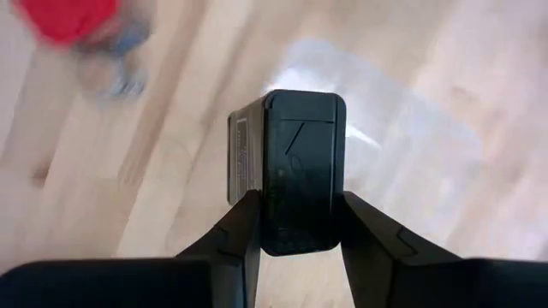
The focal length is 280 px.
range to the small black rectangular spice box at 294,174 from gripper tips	1.8 centimeters
